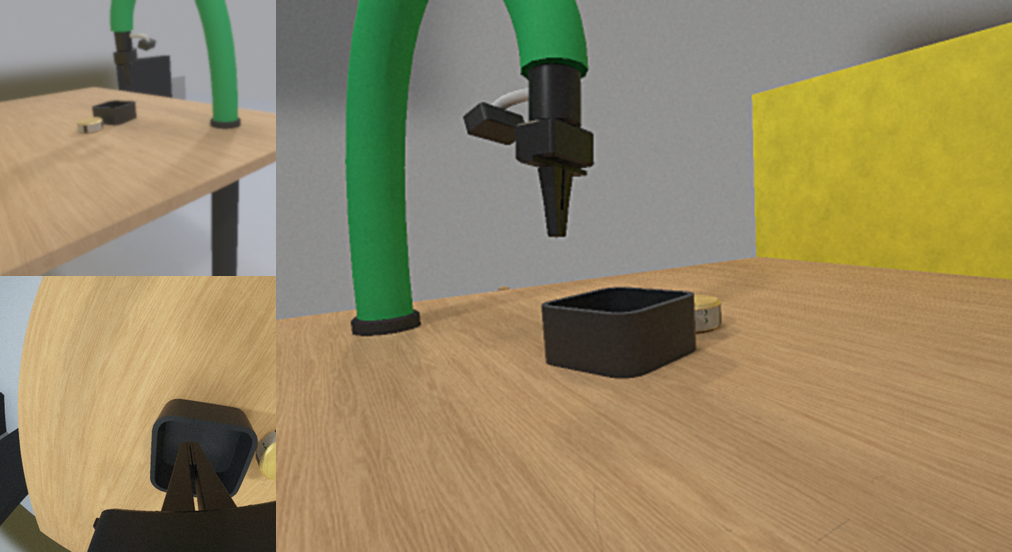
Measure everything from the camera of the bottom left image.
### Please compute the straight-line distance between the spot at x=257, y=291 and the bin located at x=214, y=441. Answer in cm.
23.1

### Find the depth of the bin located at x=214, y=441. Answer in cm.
25.4

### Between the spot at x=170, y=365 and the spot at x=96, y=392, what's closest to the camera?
spot at x=170, y=365

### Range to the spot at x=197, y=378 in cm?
23.0

